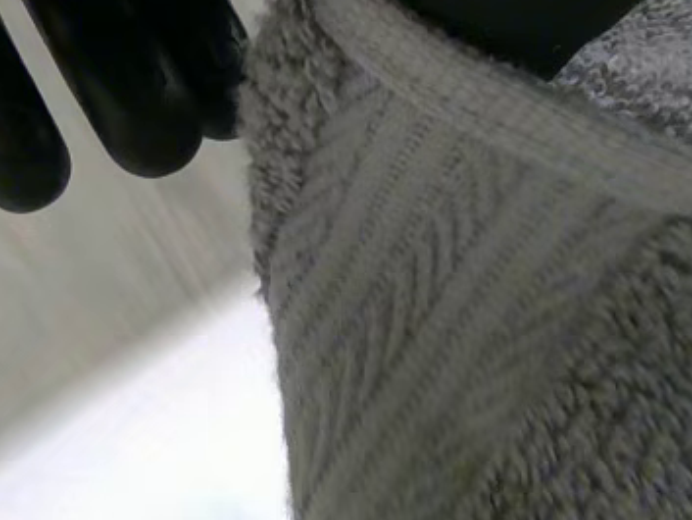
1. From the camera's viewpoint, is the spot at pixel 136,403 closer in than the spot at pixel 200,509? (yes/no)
No
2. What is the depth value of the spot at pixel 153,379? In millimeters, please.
Around 596 mm
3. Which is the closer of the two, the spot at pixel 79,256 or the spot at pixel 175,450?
The spot at pixel 175,450
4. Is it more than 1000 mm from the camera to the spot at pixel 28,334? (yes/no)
No
